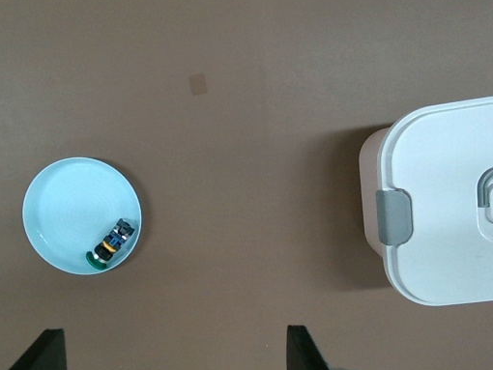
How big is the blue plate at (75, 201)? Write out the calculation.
Physical size ≈ 18.4 cm
Edges: (23, 215), (141, 215)
Size in pixels = 141 - 23 = 118 px
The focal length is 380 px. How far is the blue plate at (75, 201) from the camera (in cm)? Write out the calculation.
Distance = focal length × physical size / size in pixels = 380 × 18.4 / 118 = 59.3 cm
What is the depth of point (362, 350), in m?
0.614
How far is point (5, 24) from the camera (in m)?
0.555
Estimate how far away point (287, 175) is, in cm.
57.7
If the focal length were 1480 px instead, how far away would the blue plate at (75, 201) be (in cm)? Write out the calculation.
Distance = focal length × physical size / size in pixels = 1480 × 18.4 / 118 = 230.8 cm
